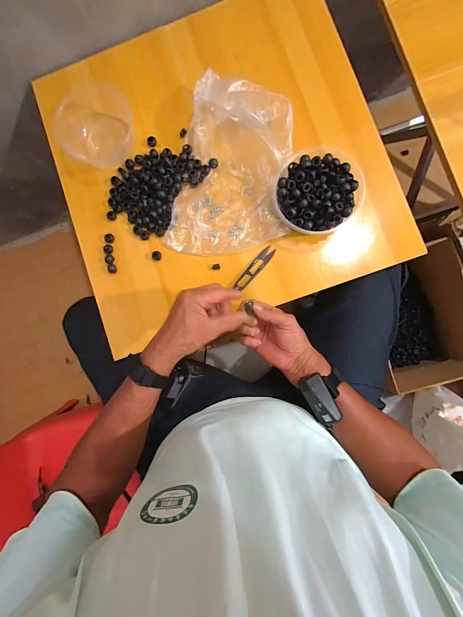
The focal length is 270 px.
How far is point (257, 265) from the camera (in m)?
0.489
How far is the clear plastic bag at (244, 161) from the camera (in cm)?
47.9
